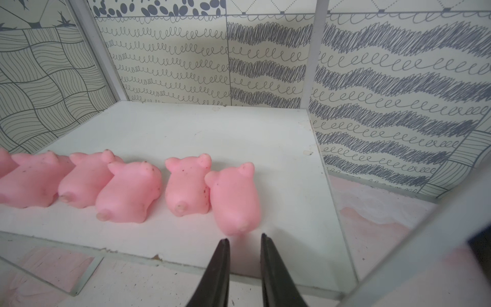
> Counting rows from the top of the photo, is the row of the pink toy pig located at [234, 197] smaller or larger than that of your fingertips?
Smaller.
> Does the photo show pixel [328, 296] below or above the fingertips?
Below.
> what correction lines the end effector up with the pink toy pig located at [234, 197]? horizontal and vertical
Left by 6 millimeters; up by 20 millimeters.
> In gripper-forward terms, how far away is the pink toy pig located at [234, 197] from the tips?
16 millimeters.
